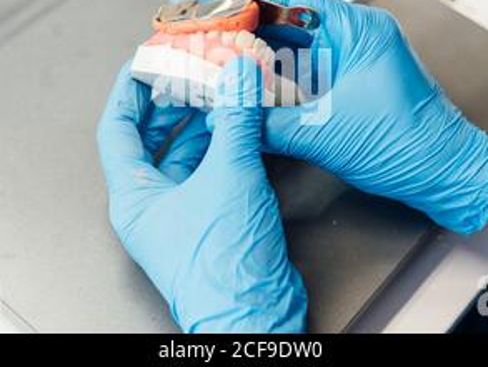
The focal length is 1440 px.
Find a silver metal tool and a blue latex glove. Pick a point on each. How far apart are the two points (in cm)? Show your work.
Silver metal tool: at (235, 12), depth ≈ 59.6 cm
Blue latex glove: at (383, 114), depth ≈ 60.9 cm
Gap in the image plane ≈ 7.6 cm
Depth gap = 60.9 - 59.6 = 1.3 cm
Straight-line distance = sqrt(gap in the image plane^2 + depth gap^2) = sqrt(7.6^2 + 1.3^2) = 7.7 cm
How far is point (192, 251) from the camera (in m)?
0.580
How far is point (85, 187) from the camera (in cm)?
62.3
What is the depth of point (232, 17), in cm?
59.5
